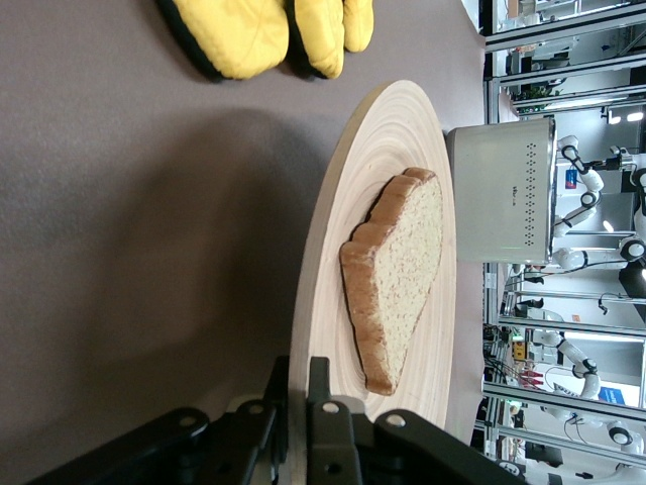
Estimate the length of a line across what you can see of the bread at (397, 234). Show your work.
Actual size ≈ 12.4 cm
Edge pixels: (357, 352), (420, 168)
Size in the image = √((420 − 357)² + (352 − 168)²) = 194 px
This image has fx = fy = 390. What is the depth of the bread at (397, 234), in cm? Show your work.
Distance = focal length × actual size ÷ size in the image = 390 × 12.4 ÷ 194 = 24.9 cm
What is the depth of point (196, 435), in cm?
10.7
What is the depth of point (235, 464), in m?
0.087
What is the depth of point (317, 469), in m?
0.085
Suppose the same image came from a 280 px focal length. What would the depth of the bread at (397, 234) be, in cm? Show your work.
Distance = focal length × actual size ÷ size in the image = 280 × 12.4 ÷ 194 = 17.9 cm
